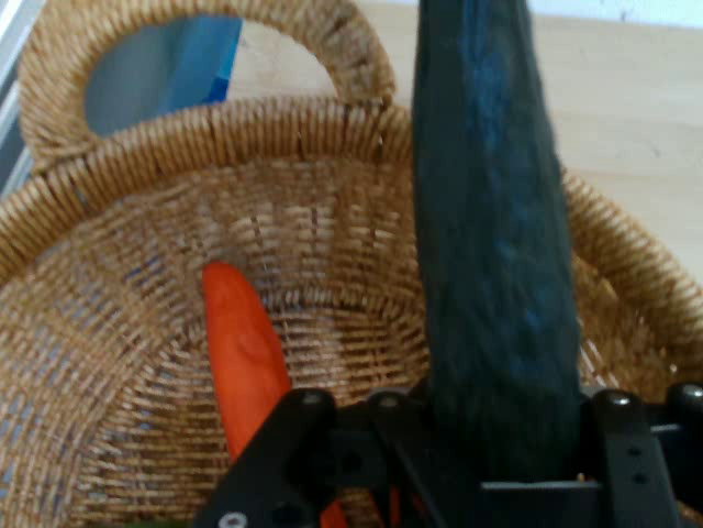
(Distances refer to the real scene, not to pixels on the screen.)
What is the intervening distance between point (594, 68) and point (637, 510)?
0.238m

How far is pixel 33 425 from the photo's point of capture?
0.777 feet

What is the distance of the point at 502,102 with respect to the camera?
0.409ft

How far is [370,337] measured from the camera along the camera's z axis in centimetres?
25.2

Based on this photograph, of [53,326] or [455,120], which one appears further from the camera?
[53,326]

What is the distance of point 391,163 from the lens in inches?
8.70

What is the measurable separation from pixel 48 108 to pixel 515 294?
144 millimetres

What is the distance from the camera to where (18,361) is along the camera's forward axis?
0.752ft

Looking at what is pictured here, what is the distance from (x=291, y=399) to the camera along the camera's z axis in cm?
14.1

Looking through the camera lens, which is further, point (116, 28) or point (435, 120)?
point (116, 28)

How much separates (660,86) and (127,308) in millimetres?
237

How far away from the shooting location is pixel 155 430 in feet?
0.820

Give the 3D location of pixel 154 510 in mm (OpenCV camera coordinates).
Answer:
(-71, 89, 241)

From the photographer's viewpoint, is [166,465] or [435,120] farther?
[166,465]

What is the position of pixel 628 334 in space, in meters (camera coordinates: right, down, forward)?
(0.083, 0.021, 0.200)

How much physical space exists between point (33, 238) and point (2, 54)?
18.7 centimetres

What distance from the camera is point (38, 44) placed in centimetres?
18.2

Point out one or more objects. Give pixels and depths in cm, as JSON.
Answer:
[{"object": "basket wall", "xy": [144, 165], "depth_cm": 21.3}, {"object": "cucumber", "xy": [500, 253], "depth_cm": 12.4}, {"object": "red-orange carrot", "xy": [244, 352], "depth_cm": 23.1}]
